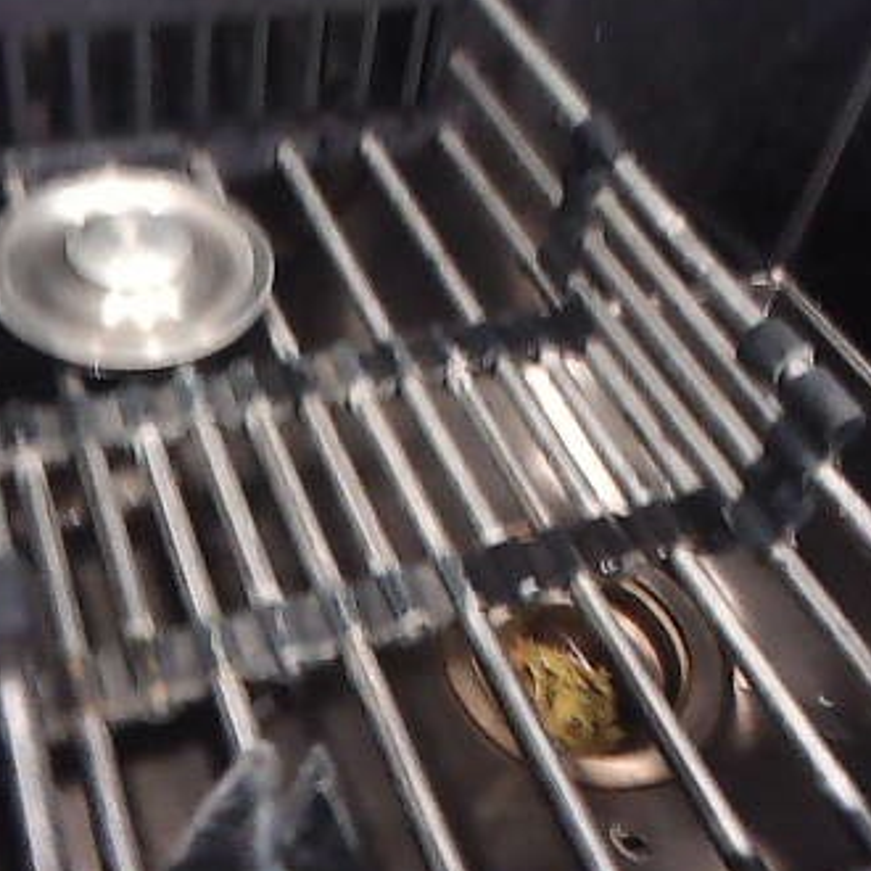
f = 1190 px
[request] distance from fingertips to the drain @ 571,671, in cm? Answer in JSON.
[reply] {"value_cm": 40.2}
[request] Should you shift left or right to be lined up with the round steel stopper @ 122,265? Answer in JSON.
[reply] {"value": "left"}
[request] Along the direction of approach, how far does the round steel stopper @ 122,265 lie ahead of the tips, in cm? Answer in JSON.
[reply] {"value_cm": 25.1}
